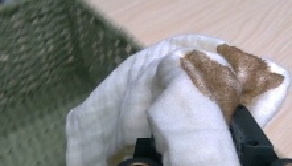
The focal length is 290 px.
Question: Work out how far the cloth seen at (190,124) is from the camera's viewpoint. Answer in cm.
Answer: I'd estimate 8 cm.

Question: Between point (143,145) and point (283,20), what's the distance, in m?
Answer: 0.47 m

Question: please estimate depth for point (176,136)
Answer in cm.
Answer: It's 8 cm away.

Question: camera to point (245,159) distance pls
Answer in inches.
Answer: Somewhere near 3 in.

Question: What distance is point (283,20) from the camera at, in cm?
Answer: That's 48 cm.

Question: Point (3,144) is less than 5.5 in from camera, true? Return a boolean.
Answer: false

